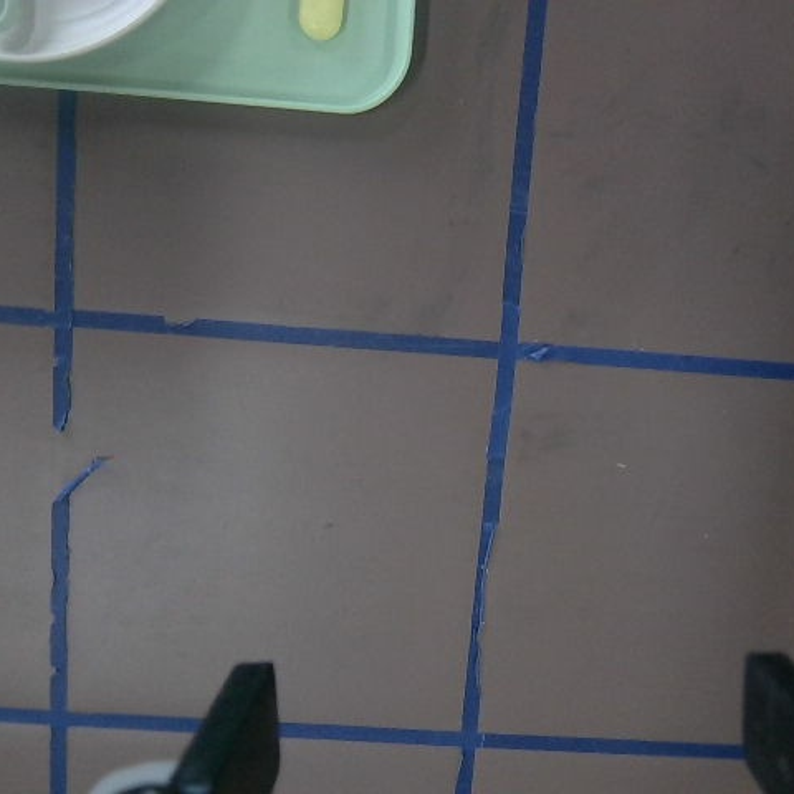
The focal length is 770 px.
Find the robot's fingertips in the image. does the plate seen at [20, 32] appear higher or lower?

higher

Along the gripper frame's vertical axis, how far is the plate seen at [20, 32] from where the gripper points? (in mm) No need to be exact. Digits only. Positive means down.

-222

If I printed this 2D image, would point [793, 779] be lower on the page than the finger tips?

yes

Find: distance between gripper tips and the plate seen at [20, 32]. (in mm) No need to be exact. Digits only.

412

